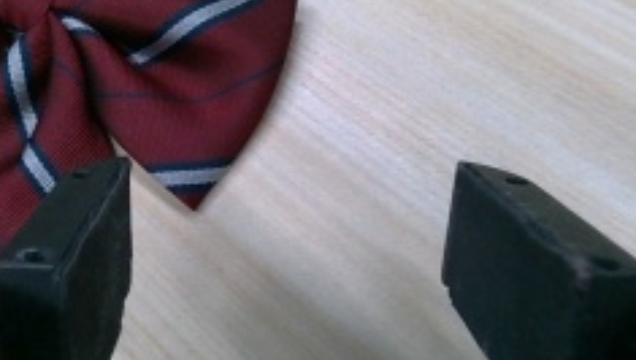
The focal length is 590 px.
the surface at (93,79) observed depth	135 mm
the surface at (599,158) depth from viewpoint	138 mm
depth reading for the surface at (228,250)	130 mm
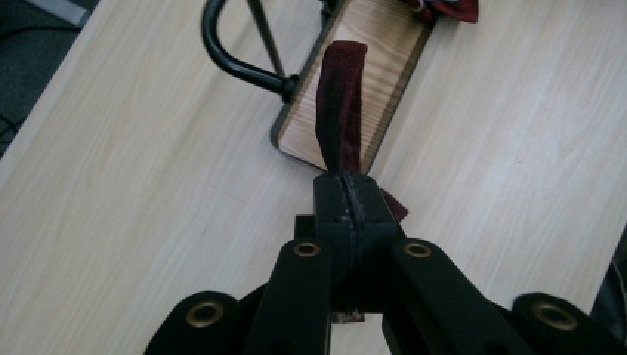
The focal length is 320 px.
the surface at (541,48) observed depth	315 mm
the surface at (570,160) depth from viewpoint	295 mm
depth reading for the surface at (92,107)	356 mm
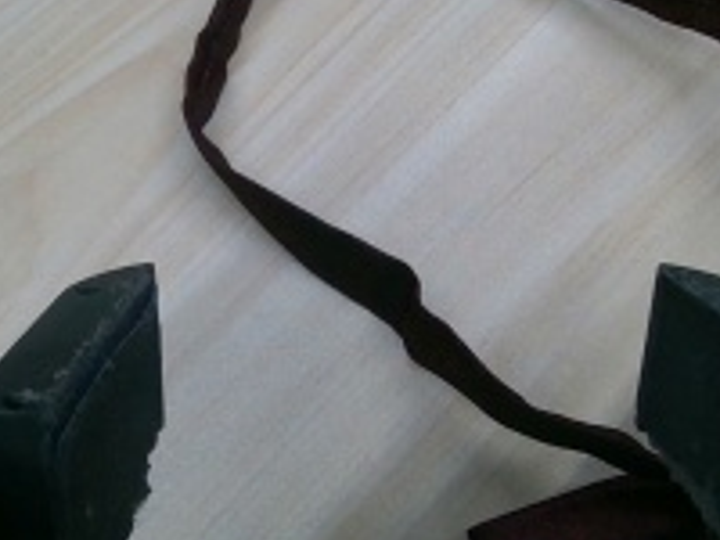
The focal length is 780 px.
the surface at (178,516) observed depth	148 mm
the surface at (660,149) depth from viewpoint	170 mm
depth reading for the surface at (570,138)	173 mm
